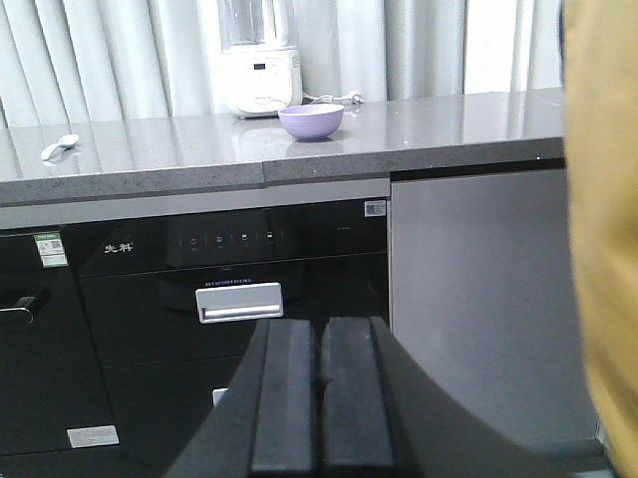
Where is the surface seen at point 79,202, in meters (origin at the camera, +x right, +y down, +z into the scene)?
(-0.421, -0.037, 0.872)

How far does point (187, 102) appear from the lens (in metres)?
1.438

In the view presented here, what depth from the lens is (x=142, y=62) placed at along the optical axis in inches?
54.73

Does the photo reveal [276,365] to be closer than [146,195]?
Yes

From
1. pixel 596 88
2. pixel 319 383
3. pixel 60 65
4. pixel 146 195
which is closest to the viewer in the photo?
pixel 319 383

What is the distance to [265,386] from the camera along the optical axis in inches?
3.37

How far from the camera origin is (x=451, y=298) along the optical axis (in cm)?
99.3

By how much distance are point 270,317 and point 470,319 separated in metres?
0.405

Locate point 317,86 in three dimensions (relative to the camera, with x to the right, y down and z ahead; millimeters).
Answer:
(-7, -401, 1443)

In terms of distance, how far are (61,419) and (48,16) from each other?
1026 mm

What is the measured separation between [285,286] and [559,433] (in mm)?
734

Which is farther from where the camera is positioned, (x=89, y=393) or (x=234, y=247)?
(x=89, y=393)

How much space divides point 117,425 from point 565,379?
3.165 feet

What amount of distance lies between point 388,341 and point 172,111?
1.459 metres

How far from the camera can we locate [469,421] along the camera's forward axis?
7.5 cm

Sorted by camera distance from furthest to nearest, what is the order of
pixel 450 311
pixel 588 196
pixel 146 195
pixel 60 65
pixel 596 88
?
pixel 60 65 > pixel 450 311 > pixel 146 195 > pixel 588 196 > pixel 596 88

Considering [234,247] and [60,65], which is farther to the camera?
[60,65]

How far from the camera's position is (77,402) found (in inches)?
40.22

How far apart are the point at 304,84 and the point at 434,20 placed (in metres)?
0.414

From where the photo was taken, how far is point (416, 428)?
71 mm

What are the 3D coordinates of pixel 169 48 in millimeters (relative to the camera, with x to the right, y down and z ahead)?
(-415, -487, 1380)

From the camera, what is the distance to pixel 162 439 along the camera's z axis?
42.21 inches

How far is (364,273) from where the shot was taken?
96.3 cm
